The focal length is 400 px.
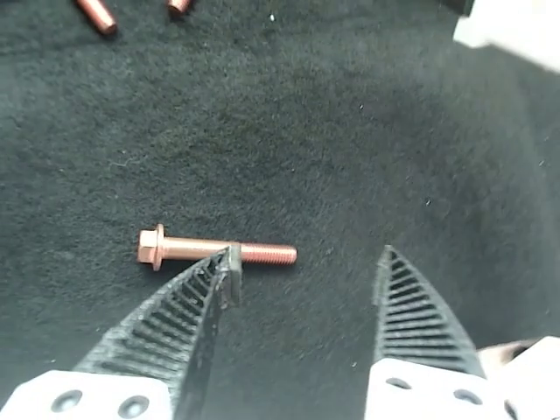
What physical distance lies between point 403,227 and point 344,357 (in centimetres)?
7.9

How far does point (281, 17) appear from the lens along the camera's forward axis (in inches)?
8.87

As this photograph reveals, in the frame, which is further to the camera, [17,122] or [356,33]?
[356,33]

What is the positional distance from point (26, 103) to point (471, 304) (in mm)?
255

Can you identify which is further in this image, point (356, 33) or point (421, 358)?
point (356, 33)

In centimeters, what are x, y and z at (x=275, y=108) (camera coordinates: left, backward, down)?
(-0.2, -21.4, -5.2)

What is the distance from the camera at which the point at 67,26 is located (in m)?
0.187

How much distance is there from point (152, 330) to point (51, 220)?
4.18 inches

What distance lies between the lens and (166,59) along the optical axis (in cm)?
19.8

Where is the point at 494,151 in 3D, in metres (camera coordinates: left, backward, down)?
(-0.146, -0.262, -0.034)

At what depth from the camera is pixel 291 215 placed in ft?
0.679

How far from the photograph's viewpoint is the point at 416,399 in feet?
0.239

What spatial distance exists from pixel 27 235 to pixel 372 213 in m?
0.168

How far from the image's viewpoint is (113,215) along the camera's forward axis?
178 millimetres

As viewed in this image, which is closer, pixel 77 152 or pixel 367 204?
pixel 77 152

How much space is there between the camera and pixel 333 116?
0.226 metres

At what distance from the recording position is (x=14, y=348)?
0.159 meters

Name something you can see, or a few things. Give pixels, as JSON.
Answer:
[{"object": "copper bolt", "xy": [215, 250]}]
